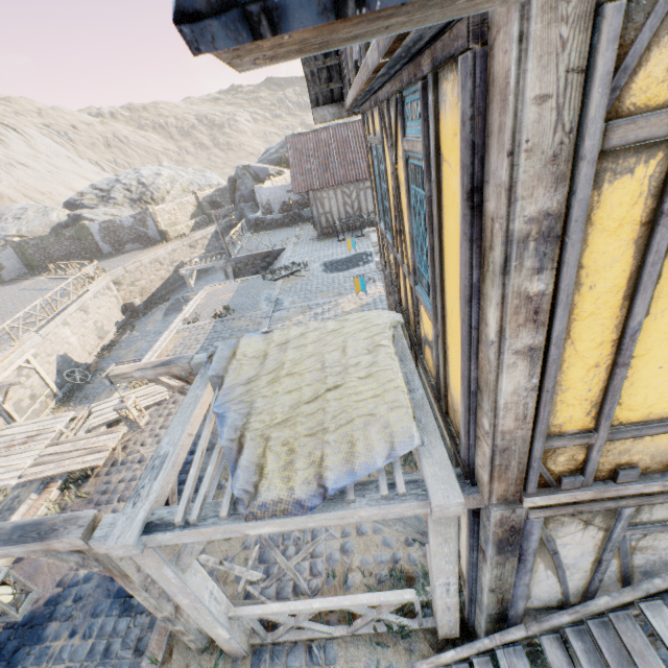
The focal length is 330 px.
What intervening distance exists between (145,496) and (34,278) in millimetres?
35960

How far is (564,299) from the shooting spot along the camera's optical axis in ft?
5.41

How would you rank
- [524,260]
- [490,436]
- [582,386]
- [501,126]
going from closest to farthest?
[501,126]
[524,260]
[582,386]
[490,436]

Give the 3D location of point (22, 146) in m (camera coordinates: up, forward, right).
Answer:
(40.42, 72.06, -67.22)

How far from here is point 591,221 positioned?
1494 millimetres

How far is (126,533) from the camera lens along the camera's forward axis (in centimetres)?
290

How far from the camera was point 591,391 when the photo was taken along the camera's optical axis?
2006mm

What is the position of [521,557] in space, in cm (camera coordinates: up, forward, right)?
(-192, 286, 161)

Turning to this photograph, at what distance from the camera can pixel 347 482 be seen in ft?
9.24

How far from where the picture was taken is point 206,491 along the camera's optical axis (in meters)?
3.13

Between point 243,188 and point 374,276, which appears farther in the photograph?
point 243,188

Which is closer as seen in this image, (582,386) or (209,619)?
(582,386)

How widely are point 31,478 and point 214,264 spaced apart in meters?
17.0

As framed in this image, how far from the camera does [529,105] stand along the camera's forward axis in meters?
1.27

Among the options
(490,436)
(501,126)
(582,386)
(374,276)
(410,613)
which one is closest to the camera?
(501,126)

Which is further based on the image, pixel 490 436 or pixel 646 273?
pixel 490 436

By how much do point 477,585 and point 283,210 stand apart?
27.6 m

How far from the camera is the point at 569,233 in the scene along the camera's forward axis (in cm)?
148

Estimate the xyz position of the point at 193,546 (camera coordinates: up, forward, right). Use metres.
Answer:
(-2.00, 3.14, -1.32)

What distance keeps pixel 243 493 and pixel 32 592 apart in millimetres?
3046

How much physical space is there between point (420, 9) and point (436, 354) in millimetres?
2644

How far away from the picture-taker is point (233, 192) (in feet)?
124

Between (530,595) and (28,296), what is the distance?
3189cm
